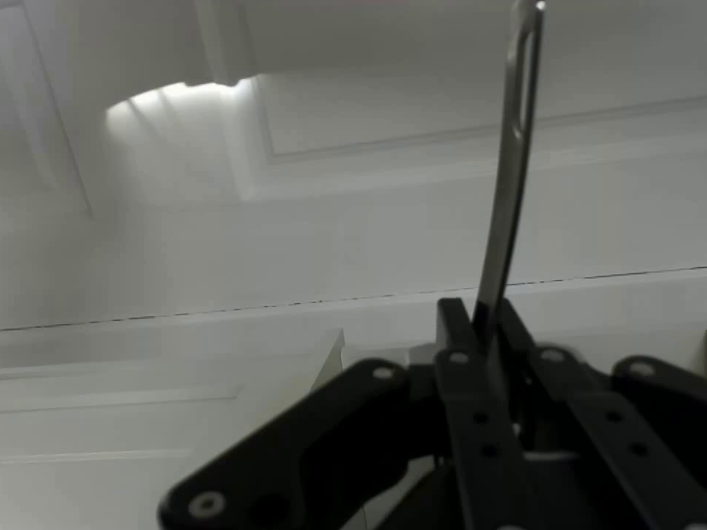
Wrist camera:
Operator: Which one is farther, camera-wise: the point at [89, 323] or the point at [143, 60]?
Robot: The point at [89, 323] lies farther out.
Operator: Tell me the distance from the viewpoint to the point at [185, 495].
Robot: Around 86 millimeters.
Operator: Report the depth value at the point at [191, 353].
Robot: Roughly 580 millimeters from the viewpoint.
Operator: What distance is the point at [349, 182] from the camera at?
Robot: Depth: 511 millimeters.
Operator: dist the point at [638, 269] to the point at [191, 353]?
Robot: About 459 millimeters apart.
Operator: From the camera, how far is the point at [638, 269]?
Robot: Somewhere near 504 millimeters.
